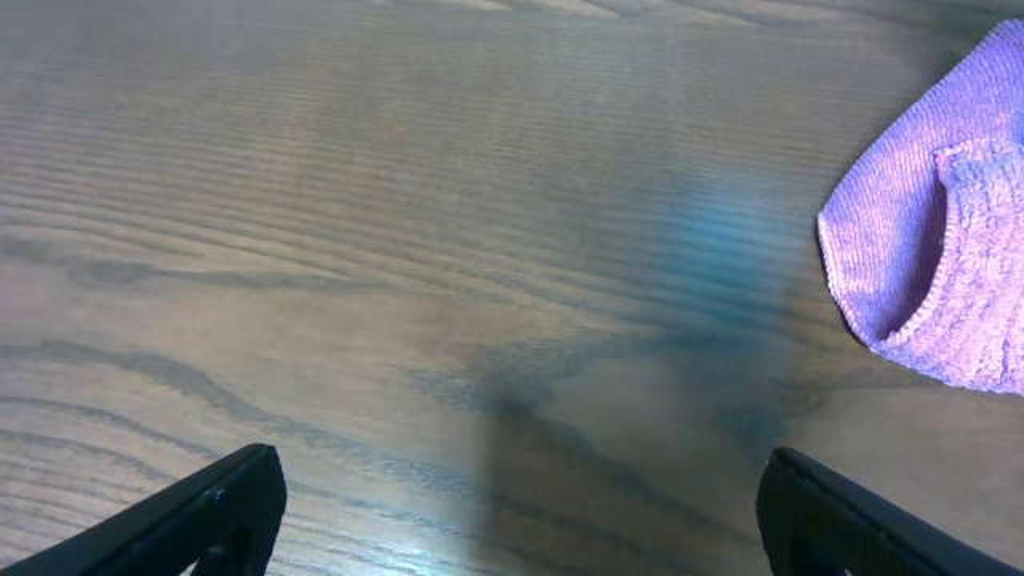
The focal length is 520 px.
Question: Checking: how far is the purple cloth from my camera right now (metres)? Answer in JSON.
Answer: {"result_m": 0.210}

